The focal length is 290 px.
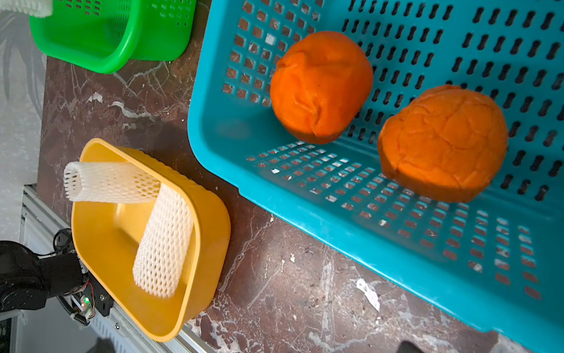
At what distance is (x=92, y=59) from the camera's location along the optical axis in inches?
11.48

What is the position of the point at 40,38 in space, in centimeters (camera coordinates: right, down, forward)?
(-32.4, -17.2, 35.9)

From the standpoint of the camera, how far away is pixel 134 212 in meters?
0.41

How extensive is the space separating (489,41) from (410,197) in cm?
11.0

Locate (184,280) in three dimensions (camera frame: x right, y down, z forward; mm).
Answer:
(-127, 124, 354)

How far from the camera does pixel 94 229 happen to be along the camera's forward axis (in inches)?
15.64

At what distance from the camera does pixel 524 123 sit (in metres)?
0.20

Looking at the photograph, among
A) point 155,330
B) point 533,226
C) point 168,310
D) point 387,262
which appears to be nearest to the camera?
point 387,262

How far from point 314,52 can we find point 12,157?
2.429 ft

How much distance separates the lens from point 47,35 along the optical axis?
366 mm

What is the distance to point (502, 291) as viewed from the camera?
0.428ft

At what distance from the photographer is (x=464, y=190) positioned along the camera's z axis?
0.17m

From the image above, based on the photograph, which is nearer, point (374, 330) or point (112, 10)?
point (374, 330)

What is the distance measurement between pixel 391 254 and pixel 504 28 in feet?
0.54

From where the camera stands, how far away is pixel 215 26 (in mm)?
195

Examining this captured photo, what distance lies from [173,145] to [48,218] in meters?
0.41

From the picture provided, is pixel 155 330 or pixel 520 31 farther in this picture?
pixel 155 330

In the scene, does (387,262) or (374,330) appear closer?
(387,262)

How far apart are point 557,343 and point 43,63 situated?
846 millimetres

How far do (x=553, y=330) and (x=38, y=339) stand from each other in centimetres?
86.7

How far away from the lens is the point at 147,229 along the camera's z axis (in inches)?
13.19

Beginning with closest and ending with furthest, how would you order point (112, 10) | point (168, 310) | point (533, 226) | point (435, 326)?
point (533, 226)
point (435, 326)
point (168, 310)
point (112, 10)

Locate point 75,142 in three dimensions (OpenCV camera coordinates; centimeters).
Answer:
(-38.5, -5.9, 49.9)
